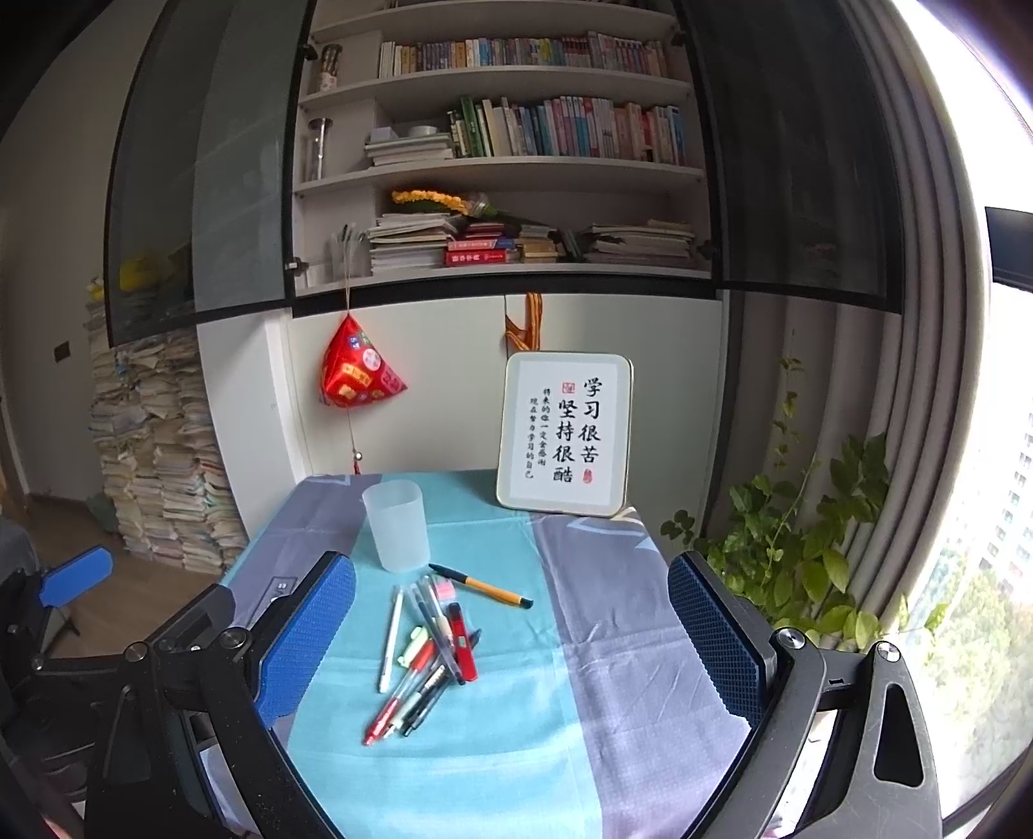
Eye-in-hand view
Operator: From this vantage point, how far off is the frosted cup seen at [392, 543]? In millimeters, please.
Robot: The frosted cup seen at [392, 543] sits about 445mm away.
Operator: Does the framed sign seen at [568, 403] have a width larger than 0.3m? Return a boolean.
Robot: false
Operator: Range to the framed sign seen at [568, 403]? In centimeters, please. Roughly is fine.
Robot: 59cm.
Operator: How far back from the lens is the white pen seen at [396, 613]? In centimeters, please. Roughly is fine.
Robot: About 39cm from the camera.
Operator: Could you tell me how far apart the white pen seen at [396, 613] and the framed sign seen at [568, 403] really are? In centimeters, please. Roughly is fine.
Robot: Best guess: 37cm.
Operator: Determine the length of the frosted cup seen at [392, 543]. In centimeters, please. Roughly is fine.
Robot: Roughly 12cm at its longest.
